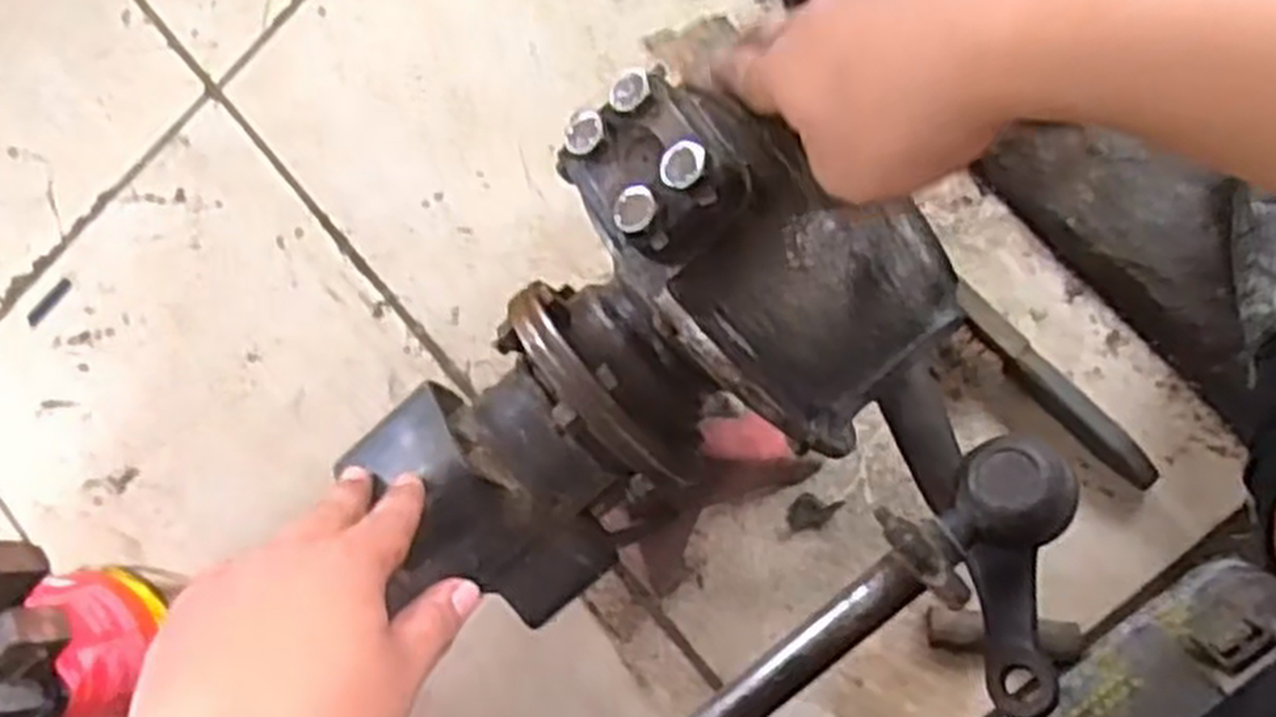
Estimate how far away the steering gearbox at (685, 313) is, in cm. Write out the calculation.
Edges: (736, 101), (391, 611)
Actual size: about 27.4 cm
Size in pixels = sqrt((736 - 391)^2 + (611 - 101)^2) = 616 px
Focal length: about 1040 px
Depth = focal length * actual size / size in pixels = 1040 * 27.4 / 616 = 46.3 cm
